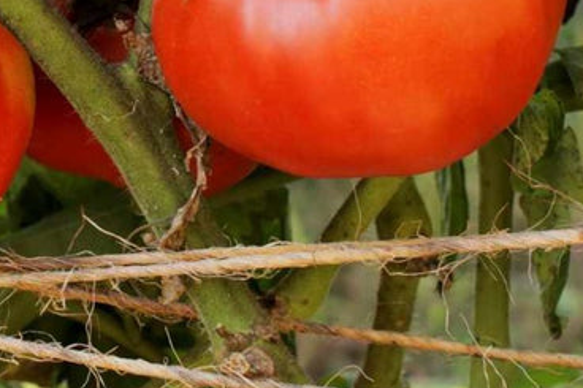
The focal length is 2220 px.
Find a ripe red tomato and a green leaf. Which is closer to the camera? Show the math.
Ripe red tomato: pixel (363, 15), depth ≈ 48.8 cm
Green leaf: pixel (548, 192), depth ≈ 57.8 cm
Depths: 48.8 < 57.8
Closer: ripe red tomato
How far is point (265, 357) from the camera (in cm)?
52.9
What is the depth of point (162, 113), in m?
0.552
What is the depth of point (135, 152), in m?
0.536
